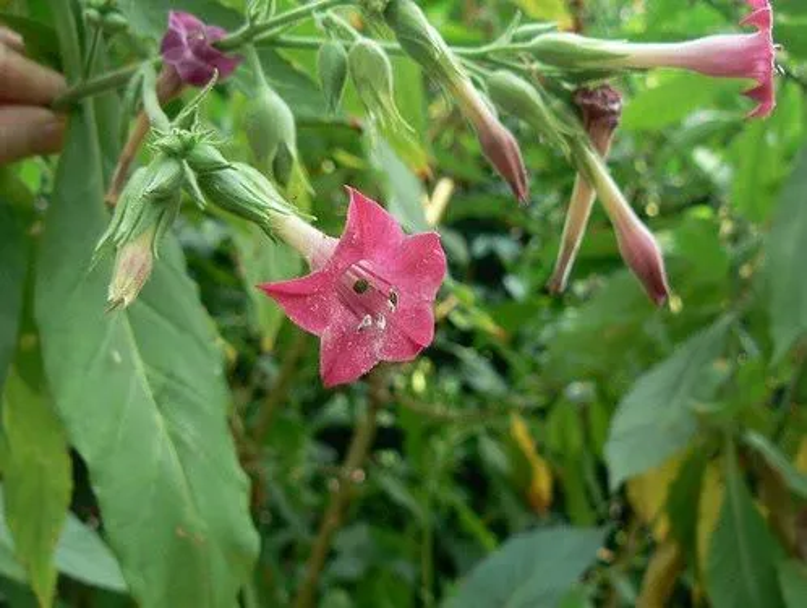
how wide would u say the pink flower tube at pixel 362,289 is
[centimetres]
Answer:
3.3 cm
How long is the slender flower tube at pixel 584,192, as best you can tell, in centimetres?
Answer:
I'd guess 4.6 cm.
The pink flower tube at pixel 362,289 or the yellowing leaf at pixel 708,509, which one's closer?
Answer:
The pink flower tube, by the look of it.
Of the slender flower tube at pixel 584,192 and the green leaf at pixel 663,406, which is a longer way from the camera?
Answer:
It would be the green leaf.
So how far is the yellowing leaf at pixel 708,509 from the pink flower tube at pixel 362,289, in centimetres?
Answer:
Roughly 36.6 cm in a straight line.
